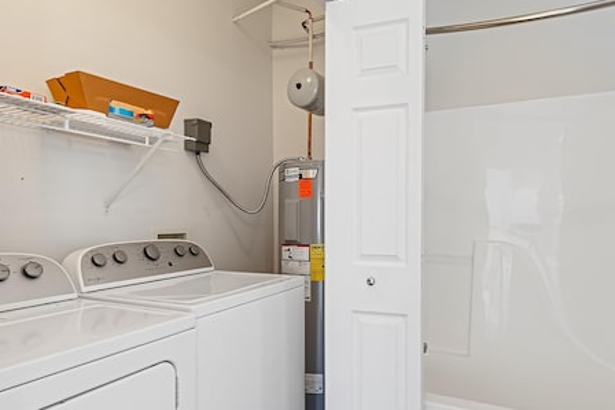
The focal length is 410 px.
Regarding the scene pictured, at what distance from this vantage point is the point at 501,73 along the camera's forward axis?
2253 mm

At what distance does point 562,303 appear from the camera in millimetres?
1892

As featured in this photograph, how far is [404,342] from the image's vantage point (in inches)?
60.2

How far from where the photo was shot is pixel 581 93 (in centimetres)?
202

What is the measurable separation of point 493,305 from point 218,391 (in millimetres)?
1450

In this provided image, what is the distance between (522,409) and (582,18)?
1.94 meters

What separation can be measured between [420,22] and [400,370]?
4.25ft

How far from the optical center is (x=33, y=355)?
0.81 metres

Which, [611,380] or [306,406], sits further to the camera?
[306,406]

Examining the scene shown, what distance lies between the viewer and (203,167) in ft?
7.46

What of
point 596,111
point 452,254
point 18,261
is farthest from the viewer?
point 452,254

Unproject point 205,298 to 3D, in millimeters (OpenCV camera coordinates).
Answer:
(-315, 291, 1306)

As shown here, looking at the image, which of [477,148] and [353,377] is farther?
[477,148]

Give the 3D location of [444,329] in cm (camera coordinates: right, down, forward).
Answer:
(73, 67, 216)

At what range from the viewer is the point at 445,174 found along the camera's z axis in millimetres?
2217

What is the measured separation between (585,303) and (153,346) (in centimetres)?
186

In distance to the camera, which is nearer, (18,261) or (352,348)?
(18,261)

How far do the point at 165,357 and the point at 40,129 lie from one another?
984 millimetres

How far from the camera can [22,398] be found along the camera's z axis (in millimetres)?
773

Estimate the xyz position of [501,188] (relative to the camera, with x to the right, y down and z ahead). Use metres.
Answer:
(1.00, -0.08, 2.08)

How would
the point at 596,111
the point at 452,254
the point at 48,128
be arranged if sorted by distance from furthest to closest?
the point at 452,254 → the point at 596,111 → the point at 48,128

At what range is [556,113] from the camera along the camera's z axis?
1939mm

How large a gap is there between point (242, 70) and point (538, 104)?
1.71 meters
